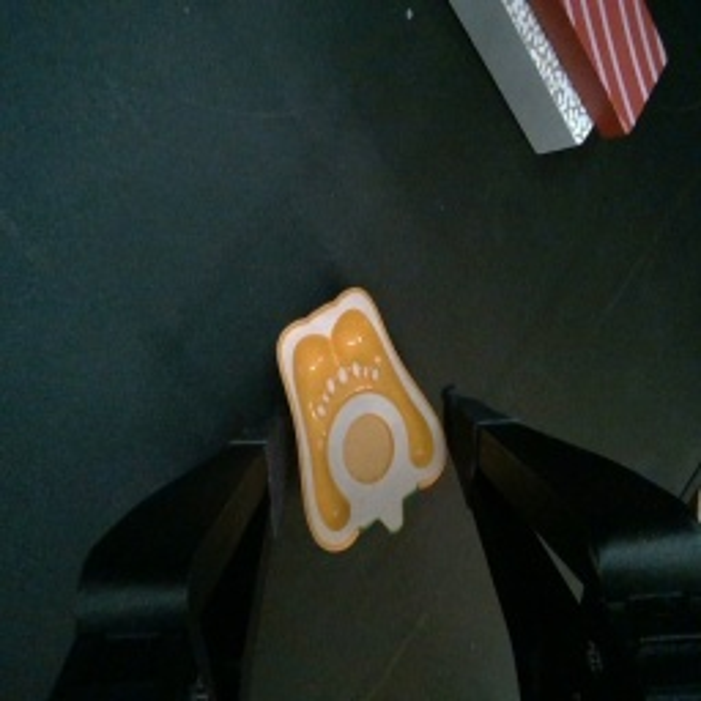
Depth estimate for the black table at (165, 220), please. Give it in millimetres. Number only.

125

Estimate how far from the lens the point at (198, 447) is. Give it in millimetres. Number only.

136

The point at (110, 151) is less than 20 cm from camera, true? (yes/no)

yes

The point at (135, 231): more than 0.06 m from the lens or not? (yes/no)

yes

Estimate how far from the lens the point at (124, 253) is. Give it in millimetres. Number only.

123

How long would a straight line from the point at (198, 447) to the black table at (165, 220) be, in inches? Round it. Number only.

2

